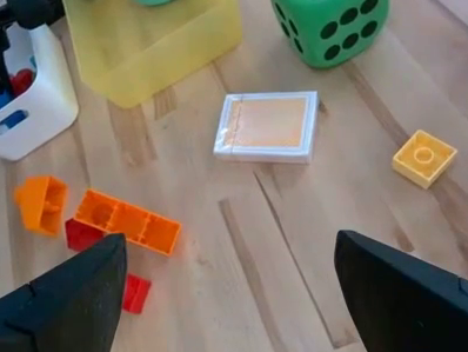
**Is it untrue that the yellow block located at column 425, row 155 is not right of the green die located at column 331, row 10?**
yes

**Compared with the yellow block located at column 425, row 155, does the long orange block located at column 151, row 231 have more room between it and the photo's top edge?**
yes

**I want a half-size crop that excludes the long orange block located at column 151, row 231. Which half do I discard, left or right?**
left

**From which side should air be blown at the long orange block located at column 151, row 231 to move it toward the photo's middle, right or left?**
left

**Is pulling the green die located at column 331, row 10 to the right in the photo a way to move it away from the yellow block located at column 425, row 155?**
no

